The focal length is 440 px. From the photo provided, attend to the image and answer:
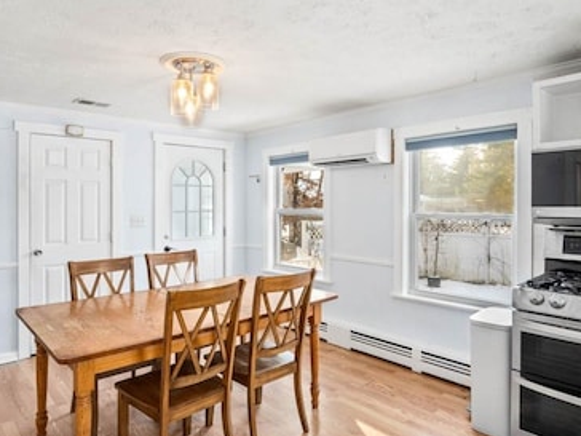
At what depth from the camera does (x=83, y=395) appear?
6.20 feet

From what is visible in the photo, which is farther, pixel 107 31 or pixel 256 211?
pixel 256 211

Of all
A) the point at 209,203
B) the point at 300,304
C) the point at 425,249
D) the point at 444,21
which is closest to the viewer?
the point at 444,21

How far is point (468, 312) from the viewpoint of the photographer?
333cm

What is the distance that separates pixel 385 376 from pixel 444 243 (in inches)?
45.3

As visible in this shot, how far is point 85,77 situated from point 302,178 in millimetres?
2460

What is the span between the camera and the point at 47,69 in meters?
2.83

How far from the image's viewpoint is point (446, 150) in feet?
11.8

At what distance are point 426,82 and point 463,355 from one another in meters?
2.02

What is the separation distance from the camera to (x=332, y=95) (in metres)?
3.57

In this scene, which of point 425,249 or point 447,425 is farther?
point 425,249

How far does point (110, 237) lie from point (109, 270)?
1283 mm

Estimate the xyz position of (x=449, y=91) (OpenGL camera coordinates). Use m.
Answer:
(1.21, 0.97, -3.44)

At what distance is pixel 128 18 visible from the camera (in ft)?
6.79

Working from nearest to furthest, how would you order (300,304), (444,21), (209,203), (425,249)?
(444,21), (300,304), (425,249), (209,203)

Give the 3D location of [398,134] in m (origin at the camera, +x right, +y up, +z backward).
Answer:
(0.90, 0.70, -3.75)

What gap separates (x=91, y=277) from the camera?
4.13 meters

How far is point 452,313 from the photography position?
11.2 feet

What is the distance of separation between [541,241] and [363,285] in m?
1.57

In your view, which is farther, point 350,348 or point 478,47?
point 350,348

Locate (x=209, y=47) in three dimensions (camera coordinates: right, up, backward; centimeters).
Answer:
(-45, 95, -245)

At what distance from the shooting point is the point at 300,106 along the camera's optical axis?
12.9 feet

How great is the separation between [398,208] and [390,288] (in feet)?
2.27
